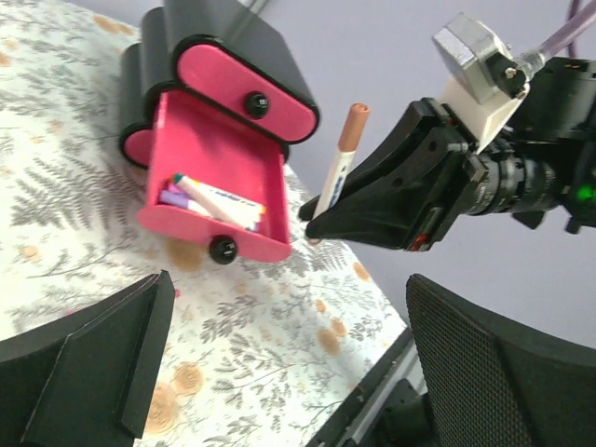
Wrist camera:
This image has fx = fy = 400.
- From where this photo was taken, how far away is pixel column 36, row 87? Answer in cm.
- The z-distance from the camera to pixel column 36, row 87 is 44.9 centimeters.
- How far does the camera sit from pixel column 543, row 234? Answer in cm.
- Pixel column 543, row 234 appears at a camera distance of 65.8 centimeters.
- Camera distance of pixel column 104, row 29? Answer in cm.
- In camera coordinates, pixel column 104, row 29 has a depth of 63.5 centimeters.
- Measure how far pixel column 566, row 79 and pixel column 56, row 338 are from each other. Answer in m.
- distance from pixel column 566, row 79 to pixel column 56, row 338 is roughly 0.323 meters
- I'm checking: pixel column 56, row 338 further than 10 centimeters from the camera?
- Nope.
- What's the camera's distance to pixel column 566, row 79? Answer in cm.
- Measured from the camera, pixel column 566, row 79 is 27.1 centimeters away.
